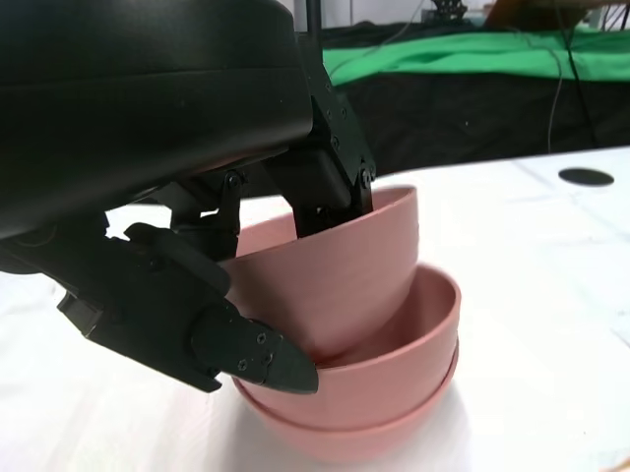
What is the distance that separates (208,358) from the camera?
9.7 cm

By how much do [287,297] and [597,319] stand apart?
26.4cm

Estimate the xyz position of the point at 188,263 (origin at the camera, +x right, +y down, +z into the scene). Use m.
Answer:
(-0.032, 0.007, 0.095)

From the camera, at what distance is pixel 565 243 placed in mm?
369

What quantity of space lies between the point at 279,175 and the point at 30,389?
0.861 ft

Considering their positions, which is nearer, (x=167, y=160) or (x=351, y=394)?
(x=167, y=160)

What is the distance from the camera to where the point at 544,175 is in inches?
19.94

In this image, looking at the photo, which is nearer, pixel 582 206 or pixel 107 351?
pixel 107 351

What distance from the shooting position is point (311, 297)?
0.432 ft

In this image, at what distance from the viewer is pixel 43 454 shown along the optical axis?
221 millimetres

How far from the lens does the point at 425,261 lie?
1.192 feet

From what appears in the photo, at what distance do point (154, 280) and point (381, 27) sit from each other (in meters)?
1.152

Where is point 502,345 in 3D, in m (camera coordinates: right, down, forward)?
(0.126, 0.076, 0.267)

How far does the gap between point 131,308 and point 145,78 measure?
0.049 m

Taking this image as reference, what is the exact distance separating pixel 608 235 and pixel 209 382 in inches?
16.33

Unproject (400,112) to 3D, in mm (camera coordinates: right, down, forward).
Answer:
(152, -235, 740)

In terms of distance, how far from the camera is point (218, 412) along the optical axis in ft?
0.781

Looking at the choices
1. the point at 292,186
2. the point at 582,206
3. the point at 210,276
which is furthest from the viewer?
the point at 582,206

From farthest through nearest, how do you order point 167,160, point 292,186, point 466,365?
1. point 466,365
2. point 292,186
3. point 167,160

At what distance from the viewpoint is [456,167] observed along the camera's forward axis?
554 mm

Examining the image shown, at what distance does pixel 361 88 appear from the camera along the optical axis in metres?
0.732

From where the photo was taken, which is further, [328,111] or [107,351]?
[107,351]

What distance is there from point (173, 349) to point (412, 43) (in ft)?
2.877
